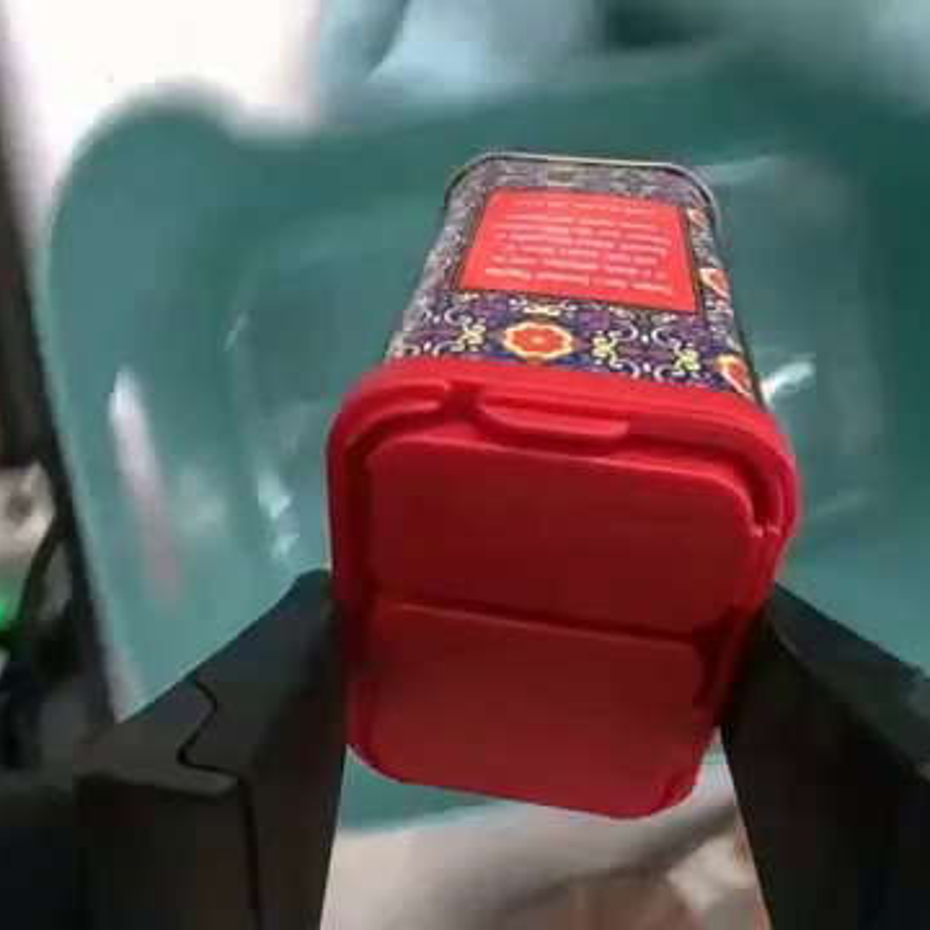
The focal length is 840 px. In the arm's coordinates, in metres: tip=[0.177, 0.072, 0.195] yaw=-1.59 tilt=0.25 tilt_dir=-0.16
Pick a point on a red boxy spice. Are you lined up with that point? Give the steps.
Red boxy spice: at (554, 443)
Going straight down, the gripper lands at: (527, 617)
Error right in the image: about -0.001 m
Error up in the image: about 0.025 m
Image right, in the arm's axes = (cos(yaw), sin(yaw)) = (cos(-1.59), sin(-1.59)) = (-0.019, -1.000)
Image up, in the arm's axes = (-sin(yaw), cos(yaw)) = (1.000, -0.019)
Move = error right * image right + error up * image up = -0.001 * (-0.019, -1.000) + 0.025 * (1.000, -0.019) = (0.025, 0.001) m
Goal = tip + move = (0.177, 0.072) + (0.025, 0.001) = (0.202, 0.073) m
Length of the move = sqrt(0.025^2 + 0.001^2) = 0.025 m
Lined up (within 0.02 m)? 0.025 >= 0.02, so no
